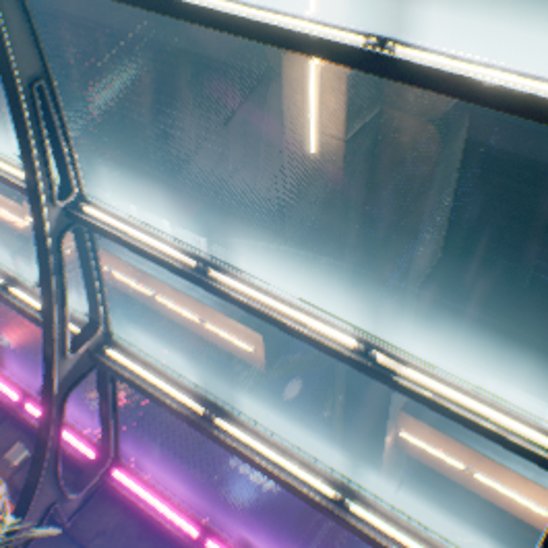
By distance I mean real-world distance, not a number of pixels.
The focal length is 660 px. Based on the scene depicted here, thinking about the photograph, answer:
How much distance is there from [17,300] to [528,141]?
11.2m

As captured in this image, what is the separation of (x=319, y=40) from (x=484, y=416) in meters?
4.13

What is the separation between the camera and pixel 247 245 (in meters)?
19.8

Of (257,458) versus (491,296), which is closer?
(257,458)

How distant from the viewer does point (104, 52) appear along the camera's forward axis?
67.3 ft

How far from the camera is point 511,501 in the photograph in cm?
1990

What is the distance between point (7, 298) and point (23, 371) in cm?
451

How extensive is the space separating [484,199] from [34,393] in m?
11.5

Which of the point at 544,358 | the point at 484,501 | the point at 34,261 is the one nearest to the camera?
the point at 544,358

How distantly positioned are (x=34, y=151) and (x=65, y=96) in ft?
54.5

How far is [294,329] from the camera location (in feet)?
25.1

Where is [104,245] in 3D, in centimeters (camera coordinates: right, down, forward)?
(-669, -124, 2590)

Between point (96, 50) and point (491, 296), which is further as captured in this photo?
point (96, 50)

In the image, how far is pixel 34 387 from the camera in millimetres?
15625

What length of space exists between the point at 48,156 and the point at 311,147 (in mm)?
6277

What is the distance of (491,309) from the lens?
1585cm

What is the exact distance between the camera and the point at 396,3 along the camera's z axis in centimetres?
1144

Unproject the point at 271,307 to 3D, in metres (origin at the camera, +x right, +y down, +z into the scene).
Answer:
(-0.03, 0.36, 7.95)

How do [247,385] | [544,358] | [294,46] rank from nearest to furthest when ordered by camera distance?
[294,46] → [544,358] → [247,385]

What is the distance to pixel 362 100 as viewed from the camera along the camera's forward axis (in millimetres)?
12956

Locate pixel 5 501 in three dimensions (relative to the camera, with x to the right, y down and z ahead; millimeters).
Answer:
(-3440, 2859, 8645)

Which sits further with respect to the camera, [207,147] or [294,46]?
[207,147]

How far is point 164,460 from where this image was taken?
14248 mm
